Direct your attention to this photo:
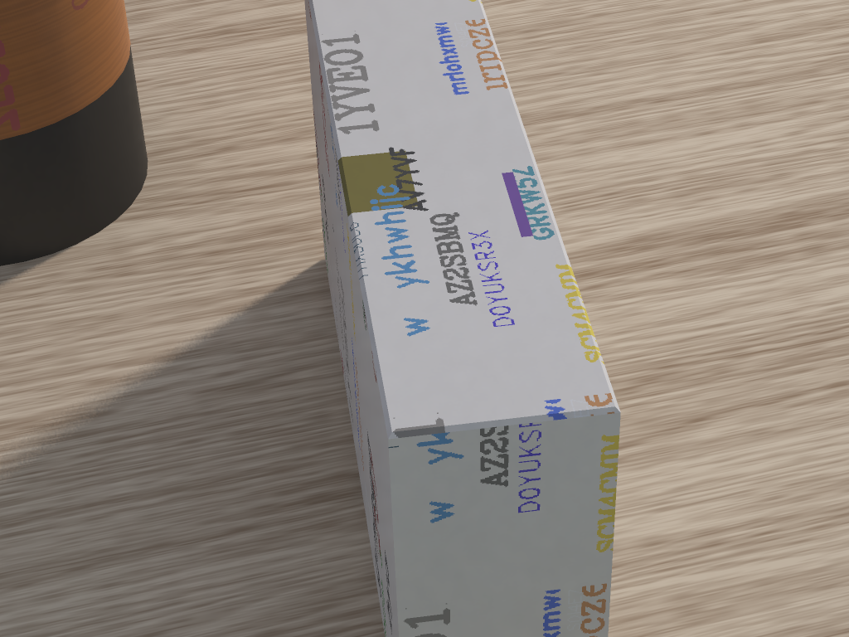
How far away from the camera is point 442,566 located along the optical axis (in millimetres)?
316

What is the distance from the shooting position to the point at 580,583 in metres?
0.324

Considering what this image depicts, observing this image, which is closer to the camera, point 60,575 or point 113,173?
point 60,575

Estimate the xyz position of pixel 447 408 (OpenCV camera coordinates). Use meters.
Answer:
(0.004, 0.015, 0.300)

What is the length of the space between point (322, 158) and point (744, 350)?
4.67 inches

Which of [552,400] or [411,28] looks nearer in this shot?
[552,400]

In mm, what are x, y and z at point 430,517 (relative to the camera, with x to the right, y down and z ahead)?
(1, 35, 308)

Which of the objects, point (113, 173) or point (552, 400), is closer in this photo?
point (552, 400)

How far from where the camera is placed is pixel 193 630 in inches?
15.07

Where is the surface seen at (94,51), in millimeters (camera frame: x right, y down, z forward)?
(-88, -71, 471)

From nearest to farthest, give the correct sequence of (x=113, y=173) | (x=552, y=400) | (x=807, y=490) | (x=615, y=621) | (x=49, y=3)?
(x=552, y=400) < (x=615, y=621) < (x=807, y=490) < (x=49, y=3) < (x=113, y=173)

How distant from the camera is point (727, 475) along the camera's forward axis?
416mm

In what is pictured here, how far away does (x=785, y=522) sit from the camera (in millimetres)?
403

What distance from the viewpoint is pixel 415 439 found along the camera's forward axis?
0.296 m

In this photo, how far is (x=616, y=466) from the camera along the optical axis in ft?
1.006

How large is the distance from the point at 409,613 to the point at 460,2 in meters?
0.154

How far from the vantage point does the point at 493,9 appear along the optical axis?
593 millimetres

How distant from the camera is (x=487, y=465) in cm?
30.2

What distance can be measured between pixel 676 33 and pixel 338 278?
0.209 m

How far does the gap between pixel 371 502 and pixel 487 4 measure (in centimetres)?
26.5

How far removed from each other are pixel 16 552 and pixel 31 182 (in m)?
0.117

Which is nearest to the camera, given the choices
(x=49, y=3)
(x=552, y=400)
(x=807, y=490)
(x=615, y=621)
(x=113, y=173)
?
(x=552, y=400)

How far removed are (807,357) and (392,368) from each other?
0.174 meters
